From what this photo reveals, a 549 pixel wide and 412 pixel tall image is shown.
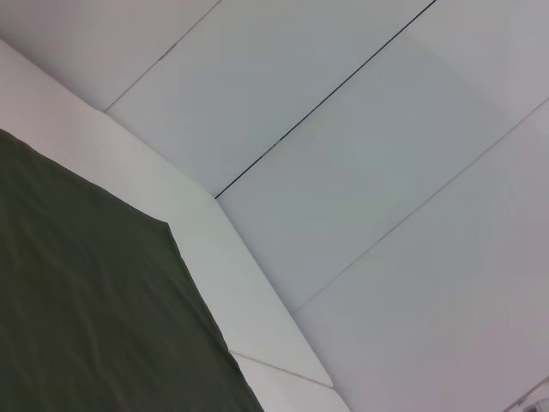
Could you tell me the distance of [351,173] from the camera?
1147 mm

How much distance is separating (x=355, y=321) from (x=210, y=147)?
507 millimetres

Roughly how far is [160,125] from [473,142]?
2.076 ft

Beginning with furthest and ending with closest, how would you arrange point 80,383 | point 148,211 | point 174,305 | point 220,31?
point 220,31, point 148,211, point 174,305, point 80,383

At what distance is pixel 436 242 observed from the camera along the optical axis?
3.264 feet

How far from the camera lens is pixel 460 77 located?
3.604ft

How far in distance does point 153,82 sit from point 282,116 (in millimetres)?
338

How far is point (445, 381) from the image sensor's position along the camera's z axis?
898mm

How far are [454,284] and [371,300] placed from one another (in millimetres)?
158

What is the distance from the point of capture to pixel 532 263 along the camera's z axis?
35.51 inches

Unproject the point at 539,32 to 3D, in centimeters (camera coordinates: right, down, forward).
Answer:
(54.2, -35.6, 105.7)

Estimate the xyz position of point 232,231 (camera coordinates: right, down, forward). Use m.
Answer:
(-0.082, 0.050, 1.194)

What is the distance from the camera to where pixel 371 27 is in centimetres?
118.0

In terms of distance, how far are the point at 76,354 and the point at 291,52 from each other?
871mm

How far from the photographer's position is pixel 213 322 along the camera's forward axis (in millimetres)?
679

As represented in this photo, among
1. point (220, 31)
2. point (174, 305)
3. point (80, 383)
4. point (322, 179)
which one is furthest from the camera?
point (322, 179)

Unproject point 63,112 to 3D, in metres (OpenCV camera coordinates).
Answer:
(-0.317, -0.150, 0.815)

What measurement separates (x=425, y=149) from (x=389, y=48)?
29.0cm

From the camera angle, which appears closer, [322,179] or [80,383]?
[80,383]

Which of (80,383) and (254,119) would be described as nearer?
(80,383)

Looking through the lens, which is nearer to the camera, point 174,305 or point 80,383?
point 80,383

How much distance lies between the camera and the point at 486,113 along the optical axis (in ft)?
3.416

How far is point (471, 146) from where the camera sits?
103.1cm
